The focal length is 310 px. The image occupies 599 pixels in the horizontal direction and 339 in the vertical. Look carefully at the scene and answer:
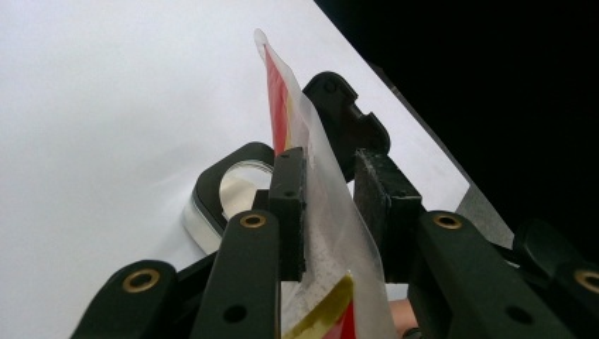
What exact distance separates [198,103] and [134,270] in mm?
290

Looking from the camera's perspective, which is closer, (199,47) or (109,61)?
(109,61)

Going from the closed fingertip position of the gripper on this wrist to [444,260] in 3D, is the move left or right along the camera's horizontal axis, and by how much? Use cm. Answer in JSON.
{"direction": "right", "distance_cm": 2.0}

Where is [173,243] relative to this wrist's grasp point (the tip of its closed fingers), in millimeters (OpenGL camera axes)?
(-119, -62, -152)

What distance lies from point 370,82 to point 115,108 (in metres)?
0.347

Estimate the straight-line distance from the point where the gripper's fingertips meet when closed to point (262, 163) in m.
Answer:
0.134

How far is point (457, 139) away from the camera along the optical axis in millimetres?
983

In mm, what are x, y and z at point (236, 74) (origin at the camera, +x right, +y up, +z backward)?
(-75, 114, -365)

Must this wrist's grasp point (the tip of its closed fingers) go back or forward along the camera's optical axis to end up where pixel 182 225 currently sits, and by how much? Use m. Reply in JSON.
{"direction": "forward", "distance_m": 0.162}

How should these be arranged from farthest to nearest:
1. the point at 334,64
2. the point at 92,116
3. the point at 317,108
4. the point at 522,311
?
the point at 334,64, the point at 92,116, the point at 317,108, the point at 522,311

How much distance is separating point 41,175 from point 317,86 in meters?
0.226

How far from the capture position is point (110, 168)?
0.264 metres

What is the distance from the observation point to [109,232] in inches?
9.68

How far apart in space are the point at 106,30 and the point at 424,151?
0.429 m

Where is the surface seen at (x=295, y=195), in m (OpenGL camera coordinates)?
(-0.001, -0.007, -0.081)

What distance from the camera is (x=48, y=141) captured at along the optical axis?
0.251 meters

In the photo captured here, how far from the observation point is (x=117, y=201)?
10.13 inches

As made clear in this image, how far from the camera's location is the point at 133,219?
0.257m

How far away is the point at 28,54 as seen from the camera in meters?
0.270

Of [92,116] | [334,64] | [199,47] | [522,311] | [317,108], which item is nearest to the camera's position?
[522,311]

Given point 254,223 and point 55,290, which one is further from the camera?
point 55,290

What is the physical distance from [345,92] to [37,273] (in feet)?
0.821

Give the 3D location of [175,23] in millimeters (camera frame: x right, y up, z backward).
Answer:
(-144, 170, -354)

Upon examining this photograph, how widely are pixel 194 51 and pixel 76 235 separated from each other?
224mm

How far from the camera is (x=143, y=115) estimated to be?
0.295 meters

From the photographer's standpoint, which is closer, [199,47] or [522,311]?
[522,311]

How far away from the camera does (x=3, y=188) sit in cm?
22.6
